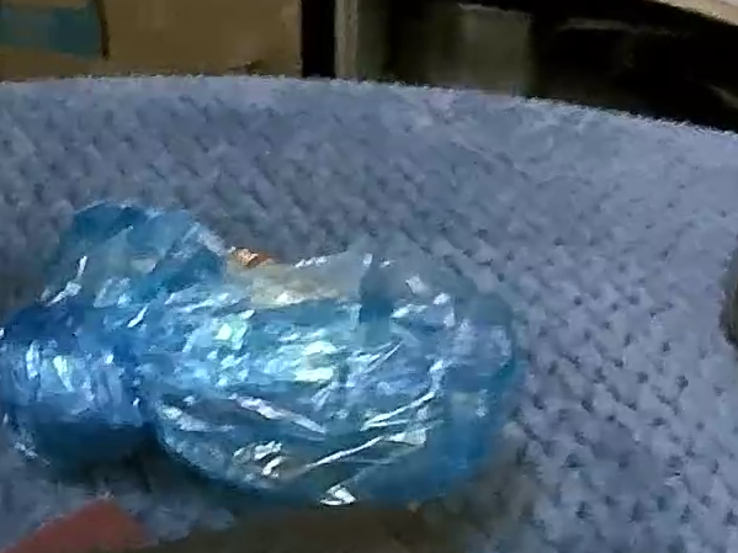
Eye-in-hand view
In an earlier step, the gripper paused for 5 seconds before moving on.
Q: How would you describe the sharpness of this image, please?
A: Rather soft and blurry.
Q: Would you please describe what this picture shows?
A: A crumpled blue plastic bag lies on a textured blue-grey surface, with a brown, box-like object and dark areas in the background.
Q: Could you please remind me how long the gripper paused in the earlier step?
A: The gripper paused for 5 seconds.
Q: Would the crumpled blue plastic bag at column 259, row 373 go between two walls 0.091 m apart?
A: yes
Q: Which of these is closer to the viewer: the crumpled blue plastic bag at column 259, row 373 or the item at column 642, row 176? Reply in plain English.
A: The crumpled blue plastic bag, I think.
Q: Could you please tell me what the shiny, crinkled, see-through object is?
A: It is a crumpled blue plastic bag.
